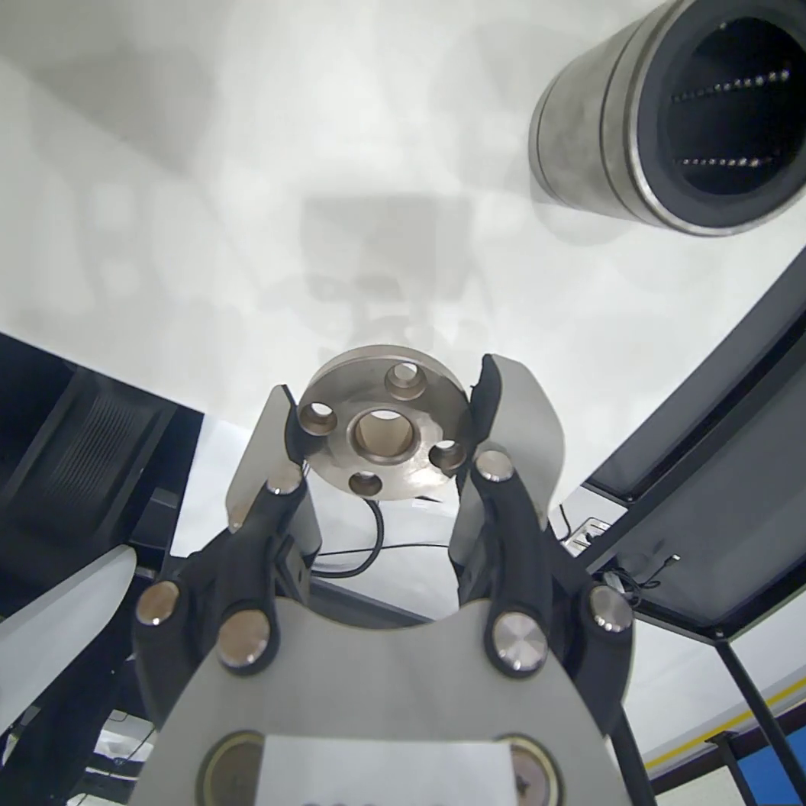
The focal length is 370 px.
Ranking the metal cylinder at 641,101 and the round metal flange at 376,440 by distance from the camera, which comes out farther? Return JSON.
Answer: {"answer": "round metal flange"}
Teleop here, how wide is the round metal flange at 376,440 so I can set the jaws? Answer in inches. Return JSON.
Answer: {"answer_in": 1.9}
